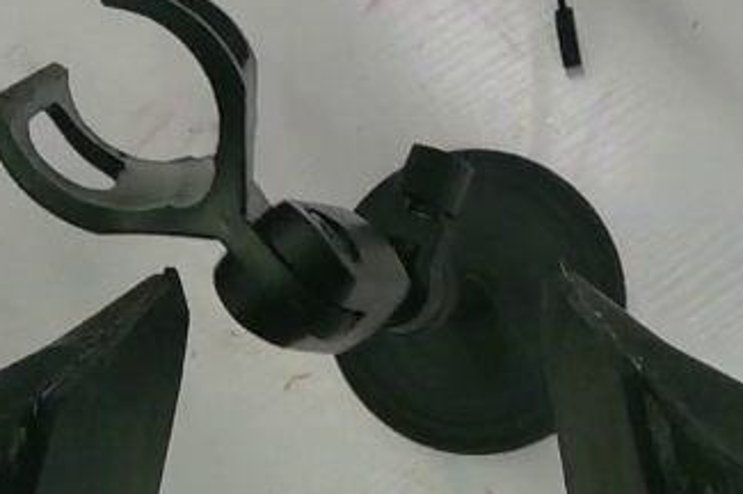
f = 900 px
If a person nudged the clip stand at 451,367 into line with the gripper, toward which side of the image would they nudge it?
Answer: Left.
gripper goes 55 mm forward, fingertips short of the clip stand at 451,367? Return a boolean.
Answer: True
